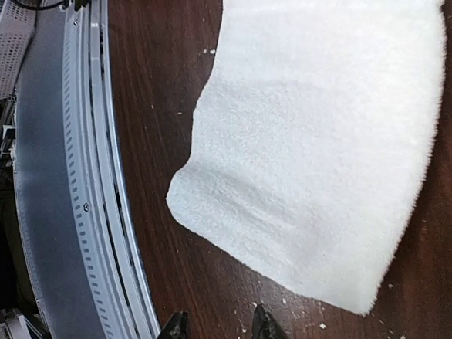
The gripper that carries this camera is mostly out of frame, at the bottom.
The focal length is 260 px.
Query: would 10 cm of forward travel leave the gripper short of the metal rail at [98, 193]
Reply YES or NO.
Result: YES
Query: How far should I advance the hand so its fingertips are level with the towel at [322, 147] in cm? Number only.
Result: 6.4
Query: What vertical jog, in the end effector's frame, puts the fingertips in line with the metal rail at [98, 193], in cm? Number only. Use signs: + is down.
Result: 2.8
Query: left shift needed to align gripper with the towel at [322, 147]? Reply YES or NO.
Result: NO
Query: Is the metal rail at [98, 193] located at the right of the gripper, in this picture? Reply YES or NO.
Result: NO
